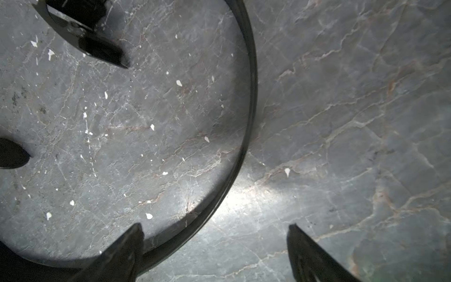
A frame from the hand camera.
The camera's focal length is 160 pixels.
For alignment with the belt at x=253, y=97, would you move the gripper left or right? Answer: Right, I think.
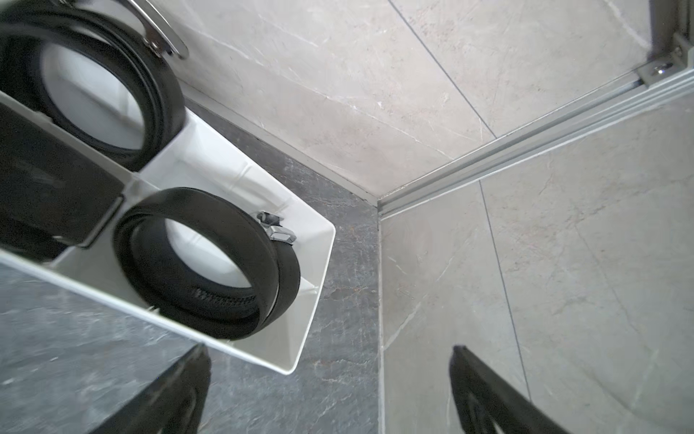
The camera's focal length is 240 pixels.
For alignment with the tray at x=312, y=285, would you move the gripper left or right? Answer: Left, I think.
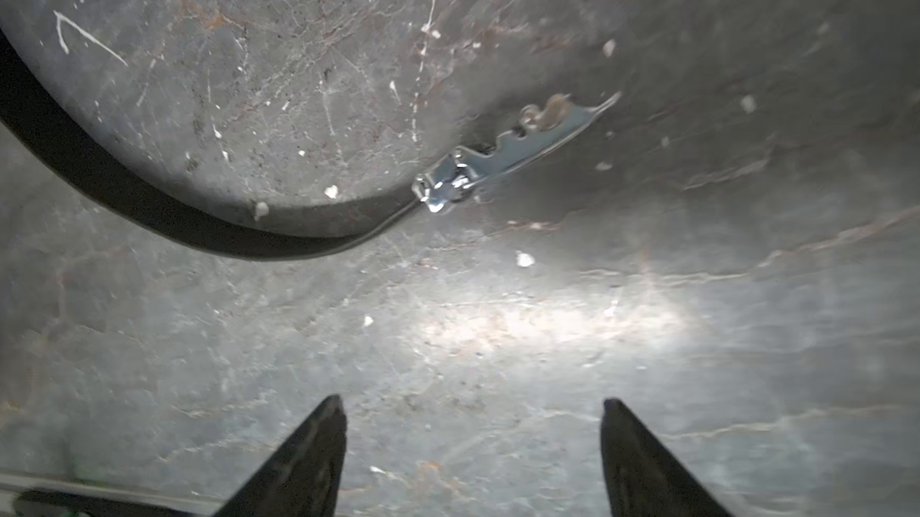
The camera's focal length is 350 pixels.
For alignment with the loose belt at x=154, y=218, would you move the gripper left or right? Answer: Left, I think.
